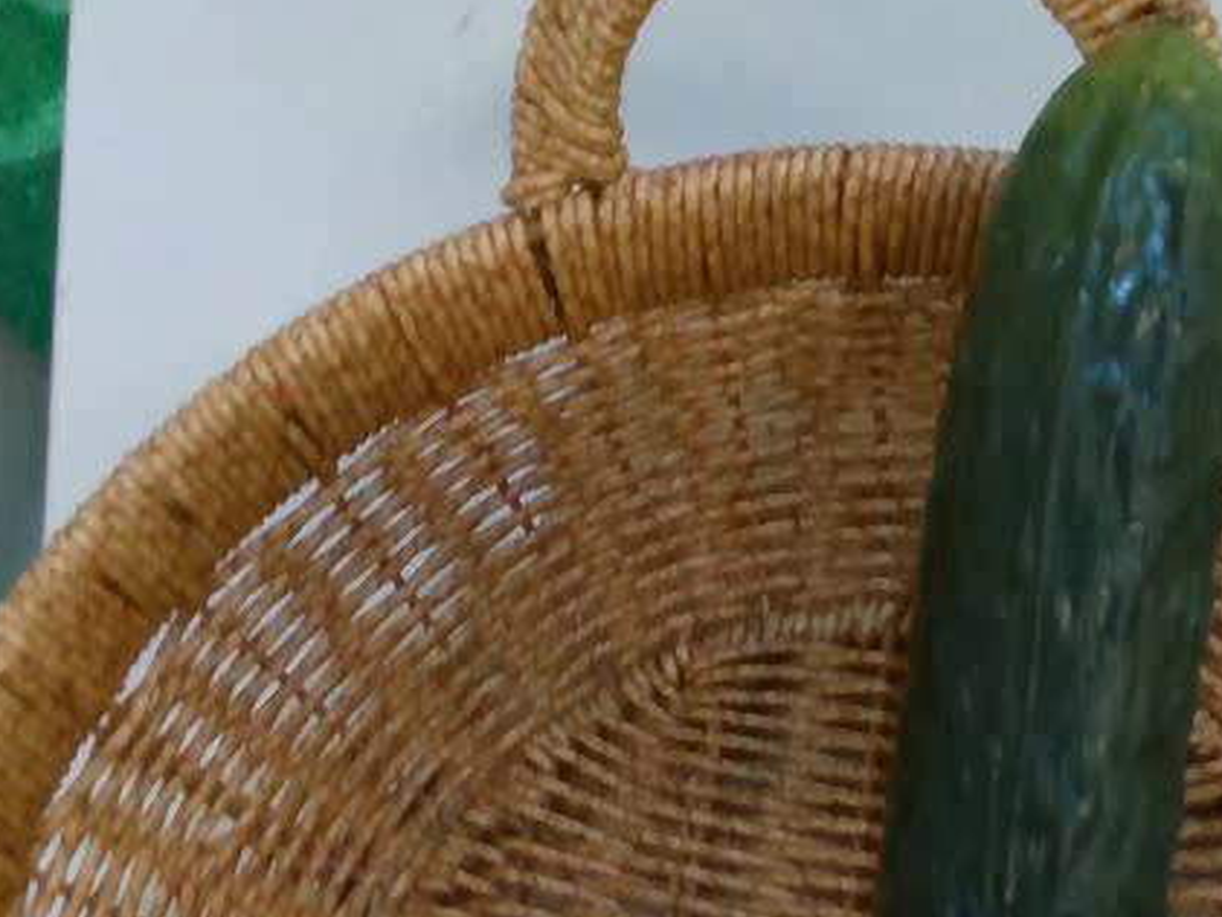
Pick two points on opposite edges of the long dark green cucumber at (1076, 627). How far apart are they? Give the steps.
True size ≈ 3.8 cm
Endpoints: (916, 604), (1206, 646)
Size in the image = √((1206 - 916)² + (646 - 604)²) = 293 px
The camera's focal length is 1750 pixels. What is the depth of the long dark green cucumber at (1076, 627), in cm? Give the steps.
Depth = focal length · true size / size in the image = 1750 · 3.8 / 293 = 22.7 cm
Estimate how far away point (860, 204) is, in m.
0.265
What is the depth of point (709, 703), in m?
0.306
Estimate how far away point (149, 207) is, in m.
0.432
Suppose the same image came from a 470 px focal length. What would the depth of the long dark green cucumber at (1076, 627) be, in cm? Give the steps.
Depth = focal length · true size / size in the image = 470 · 3.8 / 293 = 6.1 cm
